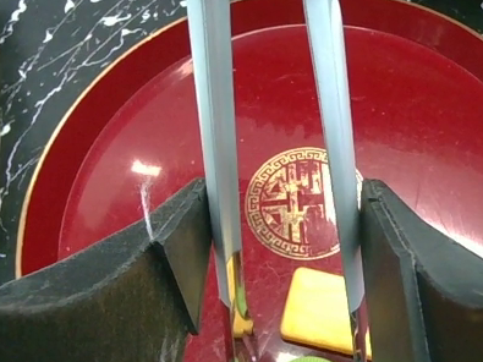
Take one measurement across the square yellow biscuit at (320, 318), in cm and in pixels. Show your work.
Physical size ≈ 3.6 cm
Opposite edges: (314, 348), (330, 273)
Size in the image = sqrt((330 - 314)^2 + (348 - 273)^2) = 77 px
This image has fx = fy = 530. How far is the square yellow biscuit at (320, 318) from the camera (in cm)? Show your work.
Distance from the camera = focal length * physical size / size in the image = 530 * 3.6 / 77 = 24.8 cm
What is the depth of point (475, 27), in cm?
37.7
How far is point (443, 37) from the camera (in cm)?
34.7
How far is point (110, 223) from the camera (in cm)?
29.8
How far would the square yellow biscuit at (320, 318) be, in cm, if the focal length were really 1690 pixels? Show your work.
Distance from the camera = focal length * physical size / size in the image = 1690 * 3.6 / 77 = 79.0 cm
